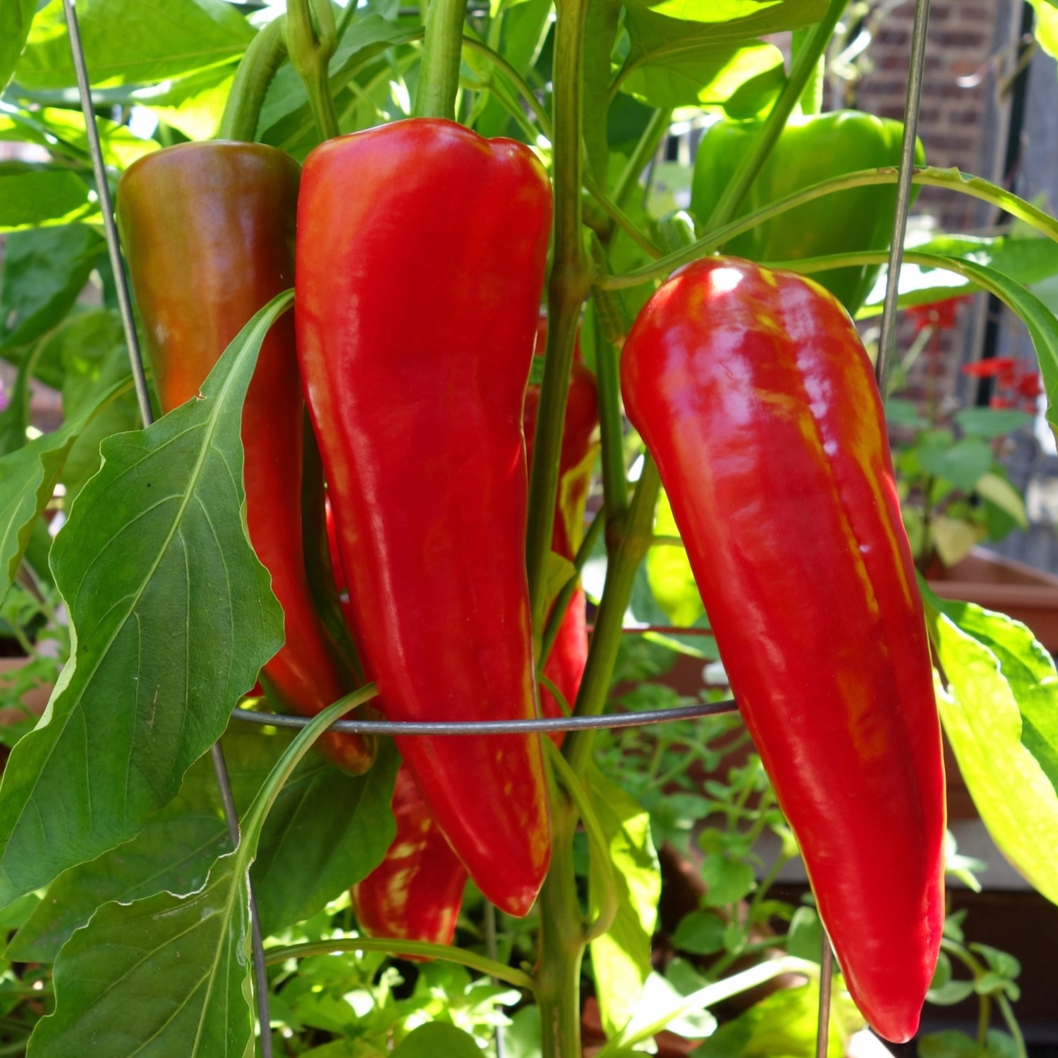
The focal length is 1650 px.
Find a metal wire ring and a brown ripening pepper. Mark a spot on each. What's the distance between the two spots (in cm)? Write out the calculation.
Metal wire ring: pixel (503, 724), depth ~ 35.3 cm
Brown ripening pepper: pixel (194, 319), depth ~ 37.3 cm
Offset across the image ~ 11.4 cm
Depth offset = 37.3 - 35.3 = 2.0 cm
Straight-line distance = sqrt(offset across the image**2 + depth offset**2) = sqrt(11.4**2 + 2.0**2) = 11.6 cm
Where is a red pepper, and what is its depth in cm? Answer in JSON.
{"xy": [435, 455], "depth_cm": 35.5}
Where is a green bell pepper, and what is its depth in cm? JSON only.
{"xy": [797, 173], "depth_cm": 48.1}
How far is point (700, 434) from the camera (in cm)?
34.4
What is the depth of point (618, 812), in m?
0.496
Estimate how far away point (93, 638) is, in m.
0.334
